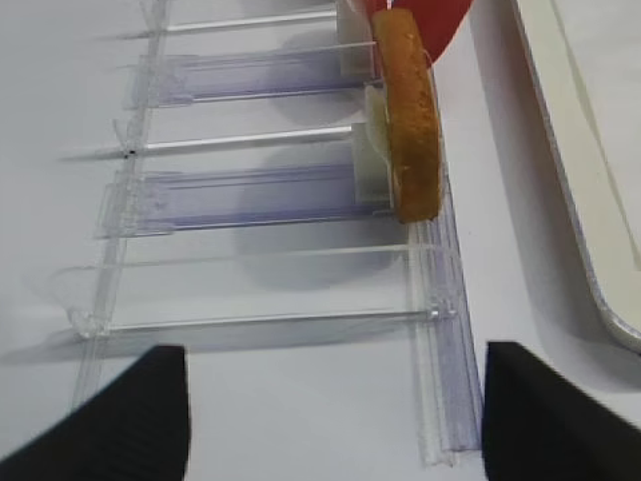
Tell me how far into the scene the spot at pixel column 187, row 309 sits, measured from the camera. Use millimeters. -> From the lens, the spot at pixel column 187, row 309 is about 345 millimeters away.
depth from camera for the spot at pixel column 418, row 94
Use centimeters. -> The camera is separated from the spot at pixel column 418, row 94 by 26.8 centimeters.
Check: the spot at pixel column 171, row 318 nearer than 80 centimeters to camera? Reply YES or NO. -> YES.
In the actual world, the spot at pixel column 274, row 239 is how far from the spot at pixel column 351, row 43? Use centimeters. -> A string stretched from the spot at pixel column 274, row 239 to the spot at pixel column 351, row 43 would measure 13.1 centimeters.
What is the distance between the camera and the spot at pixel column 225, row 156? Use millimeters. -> The z-distance from the camera to the spot at pixel column 225, row 156 is 400 millimeters.
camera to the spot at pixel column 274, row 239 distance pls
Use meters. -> Seen from the camera, the spot at pixel column 274, row 239 lies at a depth of 0.364 meters.
